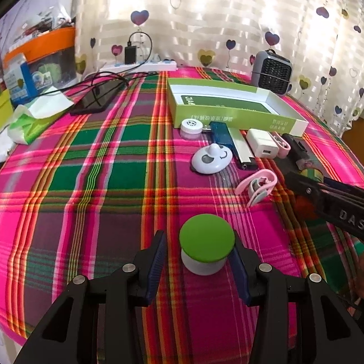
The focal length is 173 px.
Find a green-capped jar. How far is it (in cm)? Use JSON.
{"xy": [206, 246], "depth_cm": 9.4}
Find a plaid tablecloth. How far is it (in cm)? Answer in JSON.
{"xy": [98, 173], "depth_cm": 15.7}
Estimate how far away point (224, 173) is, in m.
0.178
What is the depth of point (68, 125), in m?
0.208
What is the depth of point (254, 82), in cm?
38.2
